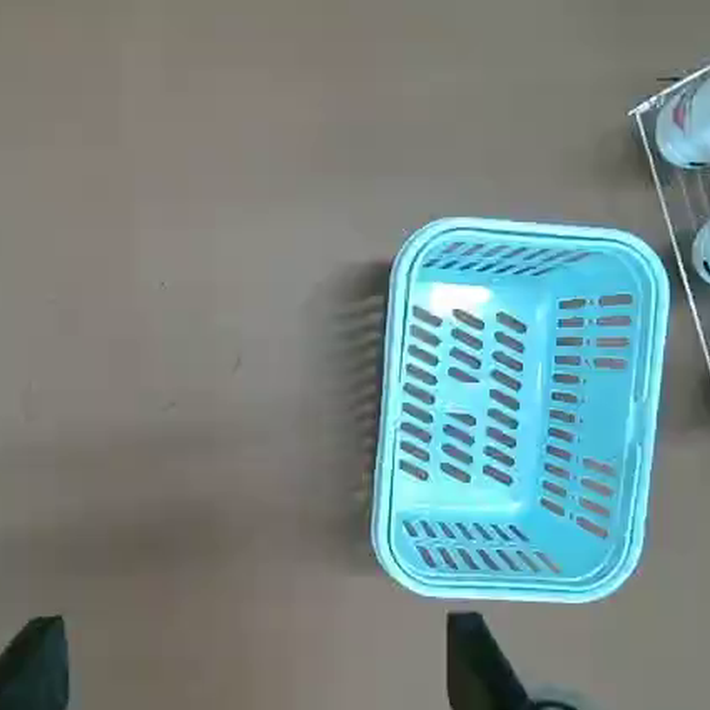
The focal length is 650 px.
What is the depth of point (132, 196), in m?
0.584
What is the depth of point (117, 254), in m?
0.587
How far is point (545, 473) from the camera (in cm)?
59.9
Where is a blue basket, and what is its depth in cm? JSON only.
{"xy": [527, 329], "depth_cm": 60.8}
